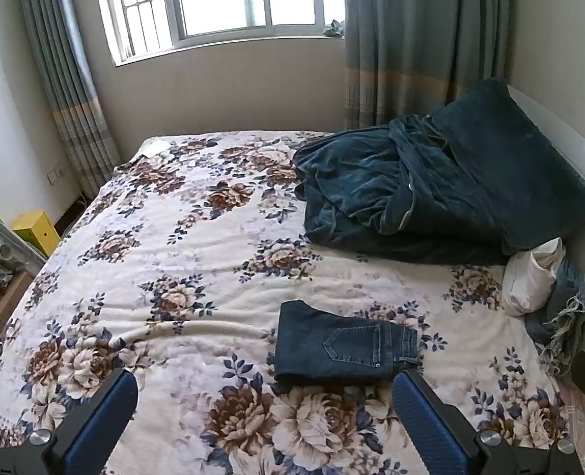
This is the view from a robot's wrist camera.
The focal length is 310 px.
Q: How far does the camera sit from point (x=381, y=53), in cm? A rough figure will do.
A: 135 centimetres.
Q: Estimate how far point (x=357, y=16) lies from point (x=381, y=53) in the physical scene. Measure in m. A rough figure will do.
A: 0.23 metres.
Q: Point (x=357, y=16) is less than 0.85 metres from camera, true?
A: Nope.
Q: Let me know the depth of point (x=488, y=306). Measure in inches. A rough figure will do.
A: 30 inches.
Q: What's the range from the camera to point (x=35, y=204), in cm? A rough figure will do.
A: 162 centimetres.
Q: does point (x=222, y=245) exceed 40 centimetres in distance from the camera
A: Yep.
